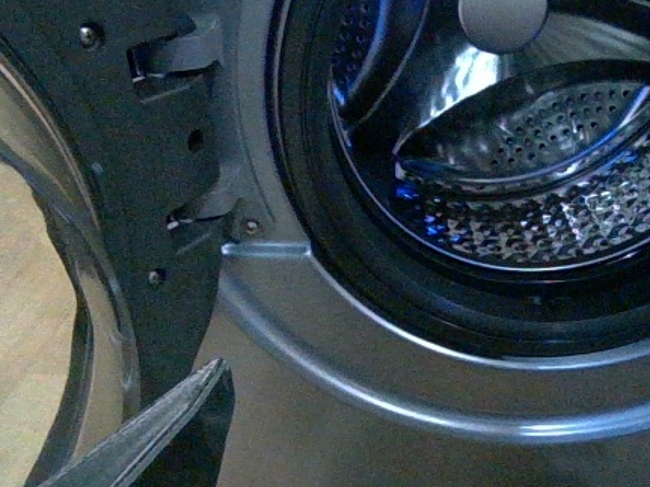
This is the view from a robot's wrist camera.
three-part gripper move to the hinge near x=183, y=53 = Left 129 mm, up 11 mm, forward 243 mm
